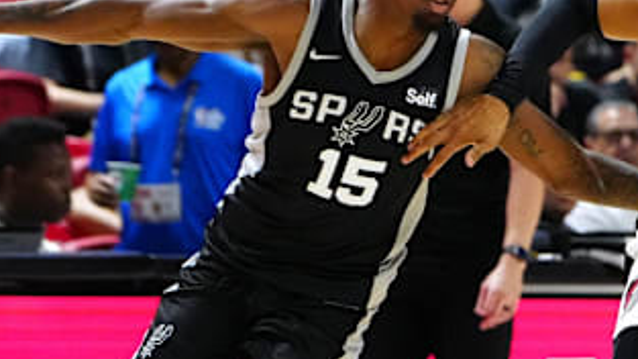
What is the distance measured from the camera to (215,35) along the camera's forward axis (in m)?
10.5

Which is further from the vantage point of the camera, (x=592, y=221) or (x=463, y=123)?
(x=592, y=221)

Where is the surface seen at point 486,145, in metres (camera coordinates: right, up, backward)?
(0.41, 0.08, -10.14)

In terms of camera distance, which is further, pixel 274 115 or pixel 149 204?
pixel 149 204

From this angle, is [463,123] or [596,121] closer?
[463,123]

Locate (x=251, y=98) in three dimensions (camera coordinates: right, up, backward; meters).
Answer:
(-0.23, 0.28, -14.23)

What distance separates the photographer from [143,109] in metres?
14.5

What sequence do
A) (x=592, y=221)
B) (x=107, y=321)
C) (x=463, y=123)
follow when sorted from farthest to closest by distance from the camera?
(x=592, y=221) → (x=107, y=321) → (x=463, y=123)

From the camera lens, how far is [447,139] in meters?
10.1

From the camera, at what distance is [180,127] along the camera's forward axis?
46.6ft

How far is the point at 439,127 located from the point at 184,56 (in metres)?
4.51

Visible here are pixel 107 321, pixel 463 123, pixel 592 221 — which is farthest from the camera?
pixel 592 221

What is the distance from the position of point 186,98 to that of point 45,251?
0.94 meters

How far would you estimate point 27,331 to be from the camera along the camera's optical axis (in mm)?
13195

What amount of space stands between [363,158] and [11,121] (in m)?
4.97

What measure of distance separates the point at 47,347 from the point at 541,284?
2242 mm

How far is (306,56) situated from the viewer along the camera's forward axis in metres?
10.6

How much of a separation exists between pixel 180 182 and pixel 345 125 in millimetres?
3730

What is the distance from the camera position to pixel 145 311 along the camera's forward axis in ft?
44.3

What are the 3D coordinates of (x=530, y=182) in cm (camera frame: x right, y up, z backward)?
(69, -1, -1338)

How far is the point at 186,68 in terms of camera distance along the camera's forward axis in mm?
14474

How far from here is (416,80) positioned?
10621 mm

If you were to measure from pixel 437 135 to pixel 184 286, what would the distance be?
1.23 meters
